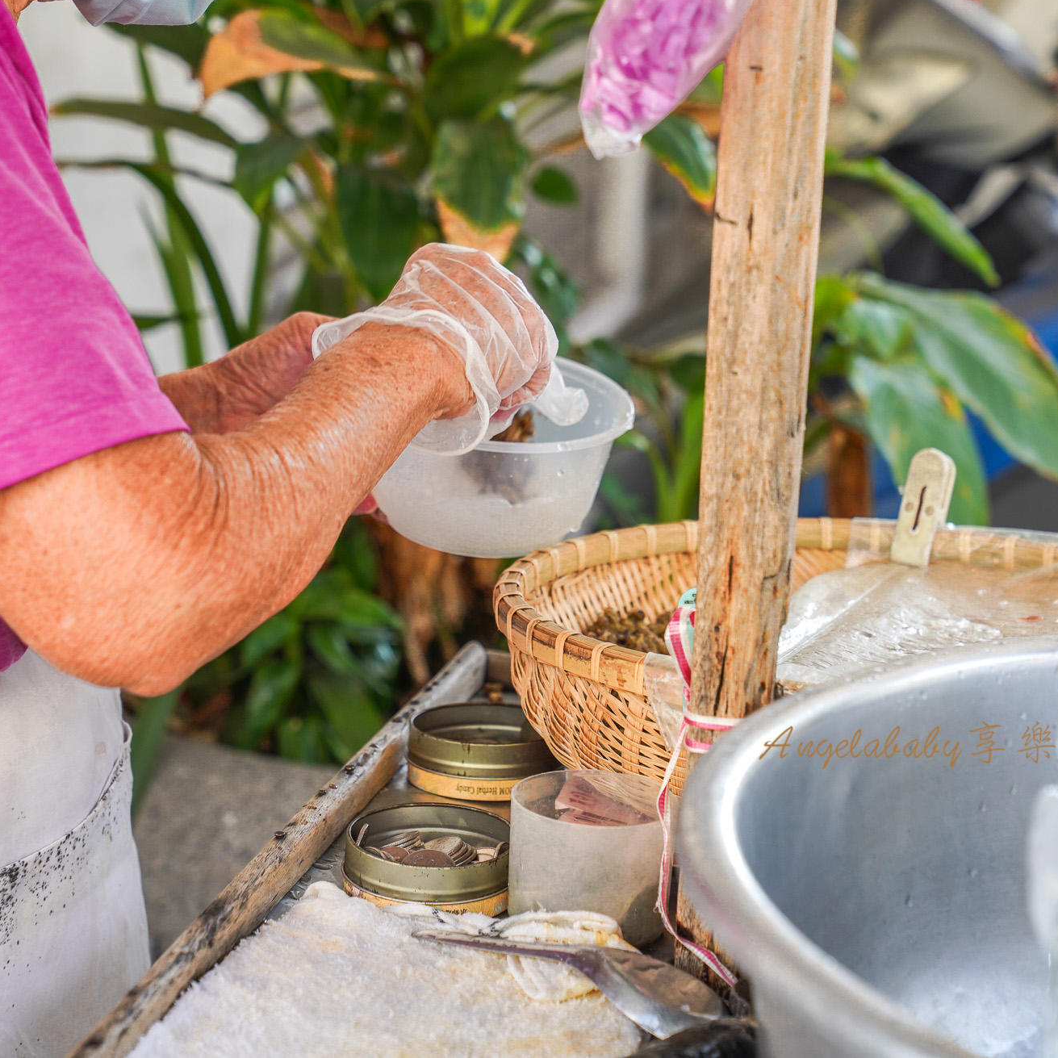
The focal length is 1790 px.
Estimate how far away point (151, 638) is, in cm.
83.7
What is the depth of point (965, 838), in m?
0.907
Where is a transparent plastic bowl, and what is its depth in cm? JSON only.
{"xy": [511, 480], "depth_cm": 110.1}
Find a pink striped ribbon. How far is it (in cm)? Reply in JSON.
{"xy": [684, 743], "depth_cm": 89.3}
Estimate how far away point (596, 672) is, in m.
1.000
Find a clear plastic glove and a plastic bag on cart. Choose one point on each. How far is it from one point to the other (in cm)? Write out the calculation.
Clear plastic glove: pixel (478, 340), depth: about 101.1 cm
Plastic bag on cart: pixel (983, 600), depth: about 120.0 cm
Offset across the image: about 37.1 cm
Depth offset = 120.0 - 101.1 = 18.9 cm
Total distance = sqrt(offset across the image^2 + depth offset^2) = sqrt(37.1^2 + 18.9^2) = 41.6 cm
